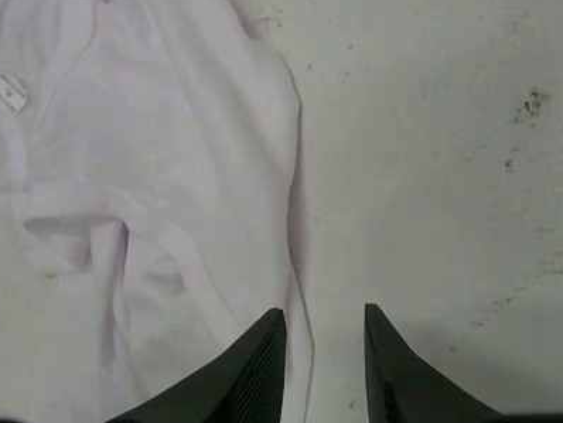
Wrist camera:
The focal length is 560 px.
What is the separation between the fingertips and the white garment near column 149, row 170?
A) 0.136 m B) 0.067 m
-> A)
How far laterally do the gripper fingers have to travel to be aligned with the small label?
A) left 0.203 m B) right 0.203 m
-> A)
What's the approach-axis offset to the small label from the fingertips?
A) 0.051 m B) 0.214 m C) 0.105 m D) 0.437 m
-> B)
